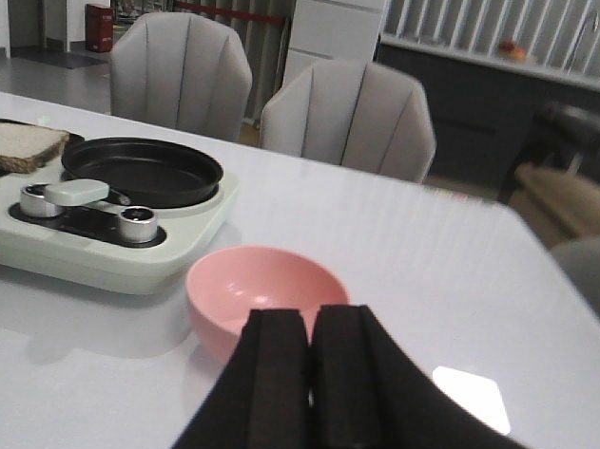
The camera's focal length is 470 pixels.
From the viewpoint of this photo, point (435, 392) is 0.080 m away.
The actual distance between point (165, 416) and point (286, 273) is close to 0.159 m.
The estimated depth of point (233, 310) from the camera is 0.405 m.
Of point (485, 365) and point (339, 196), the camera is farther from point (339, 196).
